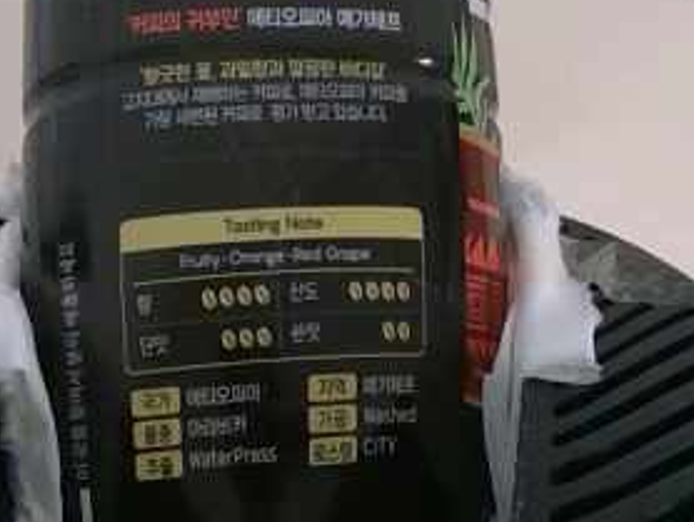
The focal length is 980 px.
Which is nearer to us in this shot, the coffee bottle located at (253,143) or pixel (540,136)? The coffee bottle located at (253,143)
